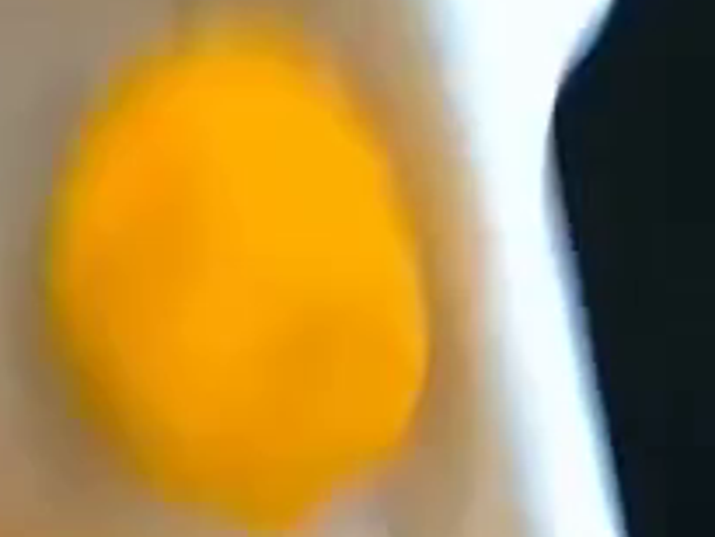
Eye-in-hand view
Question: Which one is more distant from the lens: the point at (x=626, y=451) or the point at (x=22, y=203)?
Answer: The point at (x=626, y=451) is further.

Question: What's the camera depth reading for the point at (x=699, y=155), in centimetres?
Answer: 23.3 centimetres from the camera.

Question: Kindly provide the distance between the point at (x=22, y=203) and the point at (x=699, y=155). Give it in centimetres.
Answer: It comes to 13.5 centimetres.

Question: Estimate depth: the point at (x=503, y=245). Give it in centimetres.
Answer: Approximately 21.0 centimetres.

Question: Guess how far the point at (x=671, y=489) is from the lens. Give it in centimetres.
Answer: About 23.2 centimetres.

Question: Measure the straight-line distance from the point at (x=503, y=245) to the point at (x=430, y=451). Give it in centimetres.
Answer: That's roughly 3.9 centimetres.

